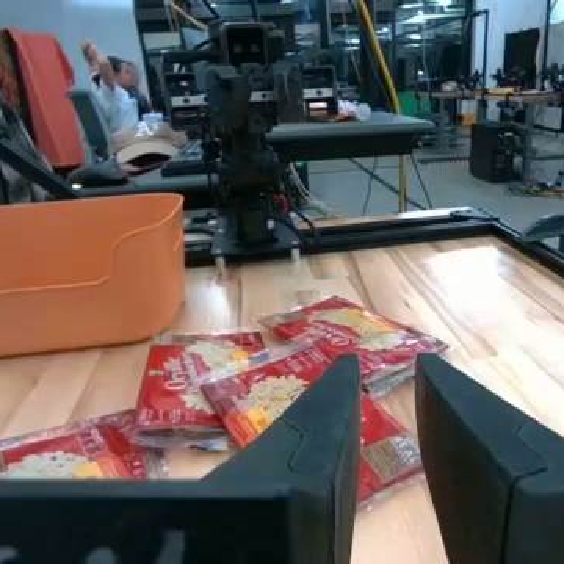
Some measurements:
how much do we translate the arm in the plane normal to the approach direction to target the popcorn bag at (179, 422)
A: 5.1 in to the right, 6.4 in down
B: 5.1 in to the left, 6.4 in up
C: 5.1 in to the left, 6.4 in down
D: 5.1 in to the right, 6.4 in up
C
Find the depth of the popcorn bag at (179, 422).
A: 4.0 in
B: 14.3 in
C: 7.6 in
B
